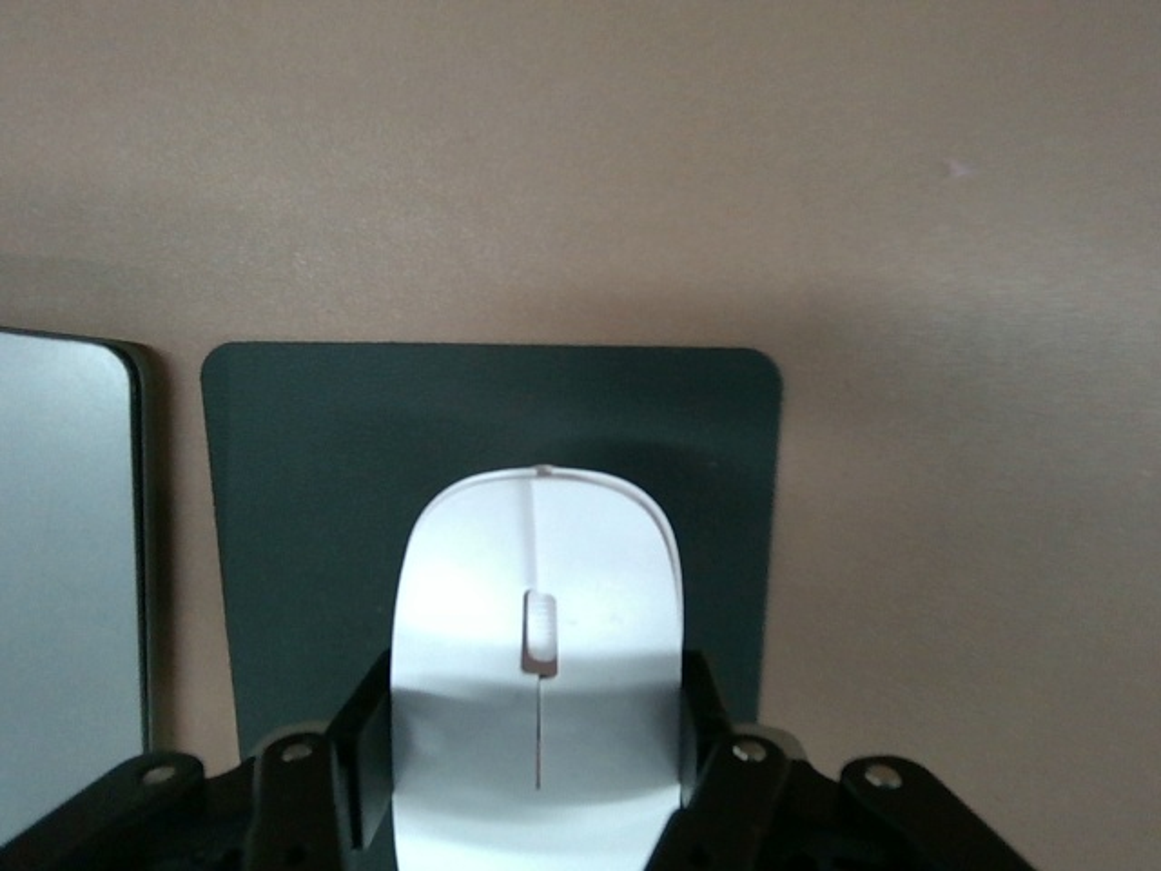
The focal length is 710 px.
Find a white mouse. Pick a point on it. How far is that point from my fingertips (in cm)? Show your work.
Where the fingertips would meet: at (542, 709), depth ~ 16.4 cm
White mouse: at (537, 634), depth ~ 12.9 cm
Ahead = object depth - fingertip depth = 12.9 - 16.4 = -3.5 cm
Right of the fingertips ~ 0.1 cm
Down from the fingertips ~ -2.7 cm
Total distance = sqrt(ahead**2 + right**2 + down**2) = sqrt((-3.5)**2 + 0.1**2 + (-2.7)**2) = 4.4 cm
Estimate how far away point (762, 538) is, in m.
0.201
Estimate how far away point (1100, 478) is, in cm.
19.7
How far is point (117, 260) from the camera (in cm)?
18.8
